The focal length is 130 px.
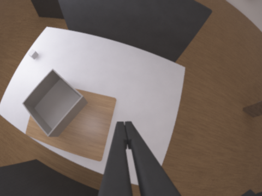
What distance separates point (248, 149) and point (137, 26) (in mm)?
1977

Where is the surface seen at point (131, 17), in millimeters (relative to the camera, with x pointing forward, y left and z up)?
(551, -11, 396)

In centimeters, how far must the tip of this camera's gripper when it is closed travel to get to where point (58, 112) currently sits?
36.0

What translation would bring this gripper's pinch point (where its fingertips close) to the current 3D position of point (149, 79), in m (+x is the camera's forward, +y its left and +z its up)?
(0.351, -0.079, 0.101)

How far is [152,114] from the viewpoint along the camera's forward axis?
45.5 cm

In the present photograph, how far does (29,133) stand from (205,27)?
2.384 metres

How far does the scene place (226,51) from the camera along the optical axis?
1538 mm

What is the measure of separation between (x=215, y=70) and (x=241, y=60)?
0.889 metres

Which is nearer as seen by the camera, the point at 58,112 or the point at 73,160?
the point at 73,160

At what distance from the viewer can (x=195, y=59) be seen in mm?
1351

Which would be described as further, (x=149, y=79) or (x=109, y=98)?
(x=149, y=79)

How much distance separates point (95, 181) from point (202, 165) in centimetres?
100.5

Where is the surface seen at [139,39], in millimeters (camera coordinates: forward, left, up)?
(683, -57, 333)

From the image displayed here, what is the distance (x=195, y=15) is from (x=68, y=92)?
1.978ft

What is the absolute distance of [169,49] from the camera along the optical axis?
0.682m

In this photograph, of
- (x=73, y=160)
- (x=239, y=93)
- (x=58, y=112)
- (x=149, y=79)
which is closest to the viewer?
(x=73, y=160)

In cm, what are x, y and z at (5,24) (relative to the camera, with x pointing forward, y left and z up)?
(118.4, 213.8, 131.5)

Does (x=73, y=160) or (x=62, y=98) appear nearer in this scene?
(x=73, y=160)

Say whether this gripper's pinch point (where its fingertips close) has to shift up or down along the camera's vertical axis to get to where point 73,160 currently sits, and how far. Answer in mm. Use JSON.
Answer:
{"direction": "down", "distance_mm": 185}

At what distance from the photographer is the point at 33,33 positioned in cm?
117.8

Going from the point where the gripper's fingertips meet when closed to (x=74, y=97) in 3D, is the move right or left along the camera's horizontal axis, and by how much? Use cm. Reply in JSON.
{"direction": "left", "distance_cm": 19.1}

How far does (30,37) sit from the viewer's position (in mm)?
1157

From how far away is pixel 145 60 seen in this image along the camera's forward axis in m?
0.516

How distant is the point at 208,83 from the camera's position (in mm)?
1281

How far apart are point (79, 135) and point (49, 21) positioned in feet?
5.586

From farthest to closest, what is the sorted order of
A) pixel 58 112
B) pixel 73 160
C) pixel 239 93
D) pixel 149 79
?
pixel 239 93
pixel 149 79
pixel 58 112
pixel 73 160

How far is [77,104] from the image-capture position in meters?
0.362
